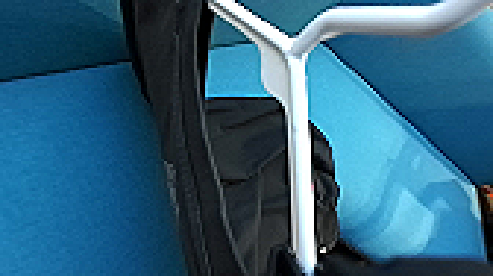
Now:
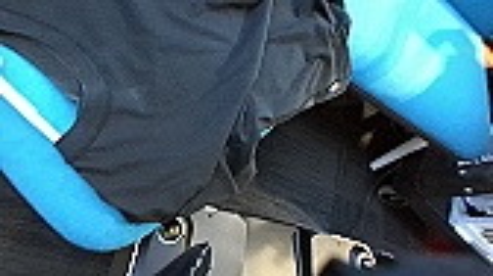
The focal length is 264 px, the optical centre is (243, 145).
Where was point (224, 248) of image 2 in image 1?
out of view
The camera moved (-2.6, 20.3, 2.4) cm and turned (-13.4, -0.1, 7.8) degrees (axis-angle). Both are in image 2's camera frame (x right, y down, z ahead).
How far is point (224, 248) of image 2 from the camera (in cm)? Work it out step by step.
In image 1: out of view, so can't triangulate
Depth: about 57.9 cm
